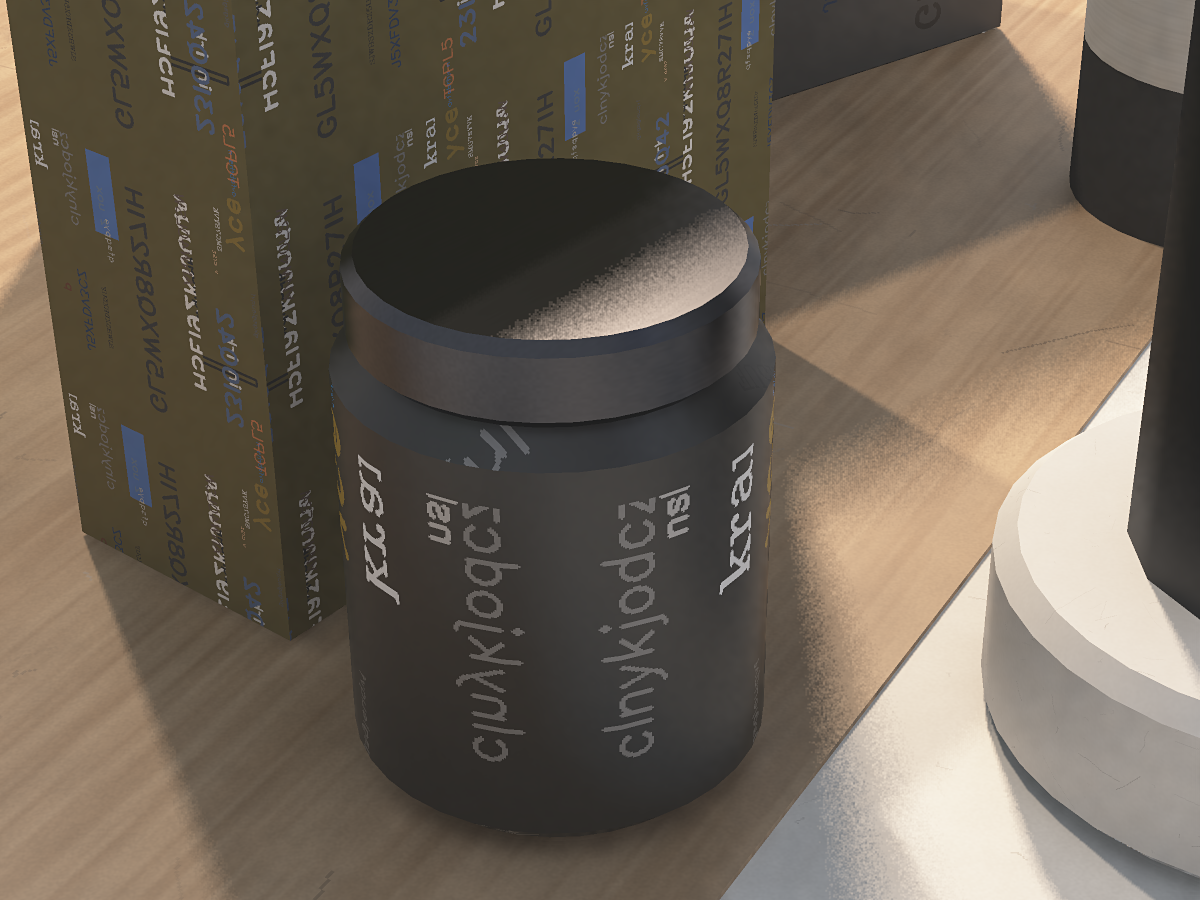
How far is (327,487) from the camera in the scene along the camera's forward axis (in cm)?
44.8

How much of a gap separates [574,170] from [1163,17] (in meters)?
0.21

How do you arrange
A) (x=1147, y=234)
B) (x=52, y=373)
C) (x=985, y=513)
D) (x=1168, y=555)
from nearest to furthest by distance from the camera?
(x=1168, y=555)
(x=985, y=513)
(x=52, y=373)
(x=1147, y=234)

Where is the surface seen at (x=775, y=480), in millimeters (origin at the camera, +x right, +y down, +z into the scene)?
(36, 6, 502)

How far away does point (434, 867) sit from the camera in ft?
1.32

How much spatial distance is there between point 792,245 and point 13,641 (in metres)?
0.22

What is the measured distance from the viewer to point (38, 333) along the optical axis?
0.56 m

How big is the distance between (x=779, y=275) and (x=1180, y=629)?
0.20m

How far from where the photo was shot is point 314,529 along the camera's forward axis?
1.474ft

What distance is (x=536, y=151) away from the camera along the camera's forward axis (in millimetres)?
464

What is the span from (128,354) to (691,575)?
0.13 metres

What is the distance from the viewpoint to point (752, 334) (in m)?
0.38

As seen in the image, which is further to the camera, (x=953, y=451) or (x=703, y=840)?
(x=953, y=451)

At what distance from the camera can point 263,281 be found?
1.364ft

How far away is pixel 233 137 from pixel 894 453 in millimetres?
171

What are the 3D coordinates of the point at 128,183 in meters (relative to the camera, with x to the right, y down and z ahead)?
(-0.082, -0.047, 0.426)

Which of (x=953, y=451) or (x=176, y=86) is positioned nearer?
(x=176, y=86)

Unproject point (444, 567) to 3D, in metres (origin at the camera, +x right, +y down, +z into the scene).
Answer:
(-0.024, 0.018, 0.377)

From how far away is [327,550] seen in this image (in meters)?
0.45

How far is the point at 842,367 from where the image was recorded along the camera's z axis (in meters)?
0.54

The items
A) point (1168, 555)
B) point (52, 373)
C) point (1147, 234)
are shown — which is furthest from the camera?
point (1147, 234)

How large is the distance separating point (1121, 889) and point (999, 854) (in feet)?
0.07
